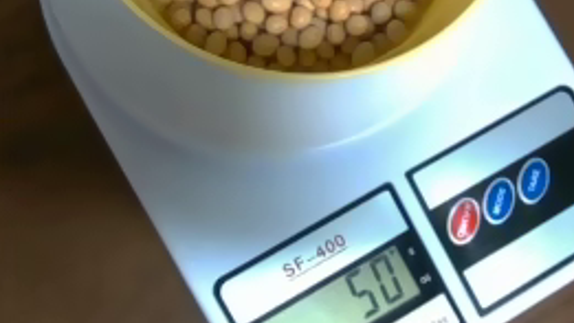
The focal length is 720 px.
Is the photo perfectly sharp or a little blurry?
A little blurry
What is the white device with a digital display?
A kitchen scale
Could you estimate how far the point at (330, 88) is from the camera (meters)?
0.214 meters
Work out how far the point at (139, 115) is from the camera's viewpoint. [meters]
0.217 meters
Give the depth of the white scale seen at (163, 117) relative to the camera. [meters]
0.215 meters
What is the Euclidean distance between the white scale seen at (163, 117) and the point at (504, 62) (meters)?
0.118 meters
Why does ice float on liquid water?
Ice floats because it is less dense than liquid water.
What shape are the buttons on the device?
Round or oval
